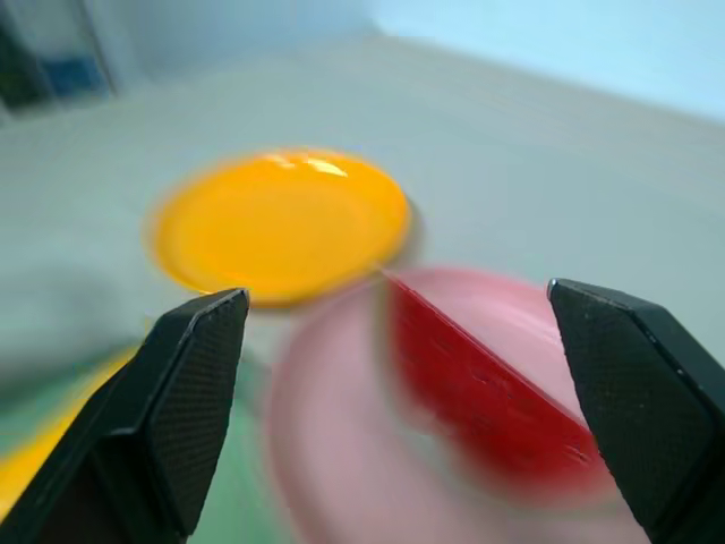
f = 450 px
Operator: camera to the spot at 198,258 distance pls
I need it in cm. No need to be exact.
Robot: About 32 cm
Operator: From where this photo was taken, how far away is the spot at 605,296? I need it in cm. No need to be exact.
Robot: About 8 cm
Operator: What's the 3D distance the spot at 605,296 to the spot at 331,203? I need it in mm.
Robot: About 307 mm
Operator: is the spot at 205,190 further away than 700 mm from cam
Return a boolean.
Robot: False
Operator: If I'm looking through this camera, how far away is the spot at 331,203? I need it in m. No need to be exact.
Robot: About 0.38 m
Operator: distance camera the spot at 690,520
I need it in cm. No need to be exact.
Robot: About 6 cm
